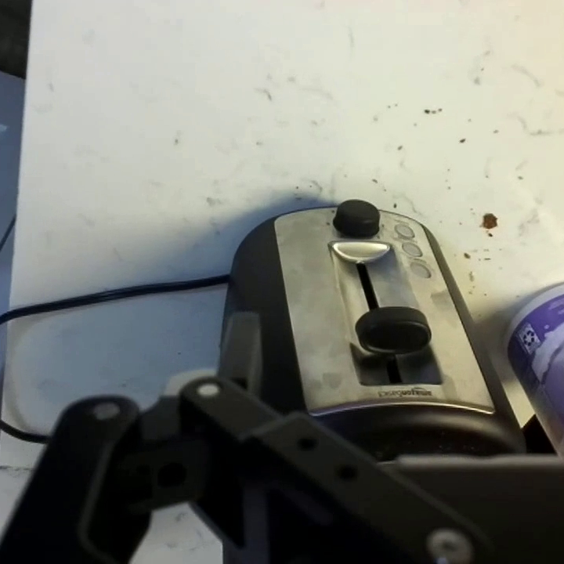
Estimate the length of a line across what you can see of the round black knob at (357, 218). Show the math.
Real span ≈ 2.8 cm
Edges: (335, 217), (380, 220)
Span in the image = √((380 - 335)² + (220 - 217)²) = 45 px
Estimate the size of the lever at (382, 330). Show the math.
Real span ≈ 3.6 cm
Edges: (356, 330), (430, 330)
Span in the image = 430 - 356 = 74 px
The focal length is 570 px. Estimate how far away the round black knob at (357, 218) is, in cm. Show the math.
Distance = focal length × real span / span in the image = 570 × 2.8 / 45 = 35.5 cm
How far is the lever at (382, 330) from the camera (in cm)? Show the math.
Distance = focal length × real span / span in the image = 570 × 3.6 / 74 = 27.7 cm
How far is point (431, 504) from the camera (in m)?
0.08
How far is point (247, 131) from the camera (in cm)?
35.6
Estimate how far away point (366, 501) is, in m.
0.08
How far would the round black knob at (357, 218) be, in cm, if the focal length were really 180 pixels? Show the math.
Distance = focal length × real span / span in the image = 180 × 2.8 / 45 = 11.2 cm
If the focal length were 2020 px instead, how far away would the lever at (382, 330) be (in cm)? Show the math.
Distance = focal length × real span / span in the image = 2020 × 3.6 / 74 = 98.3 cm
